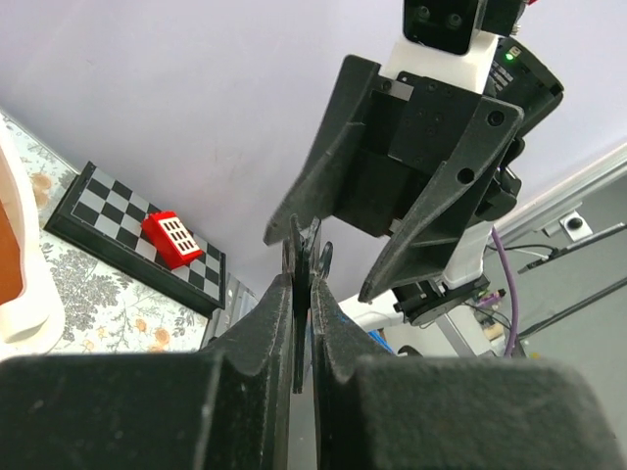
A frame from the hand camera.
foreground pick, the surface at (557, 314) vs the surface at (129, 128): surface at (129, 128)
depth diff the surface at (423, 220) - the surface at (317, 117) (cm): -49.4
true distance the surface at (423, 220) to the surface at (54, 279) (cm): 52.4
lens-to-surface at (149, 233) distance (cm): 66.3
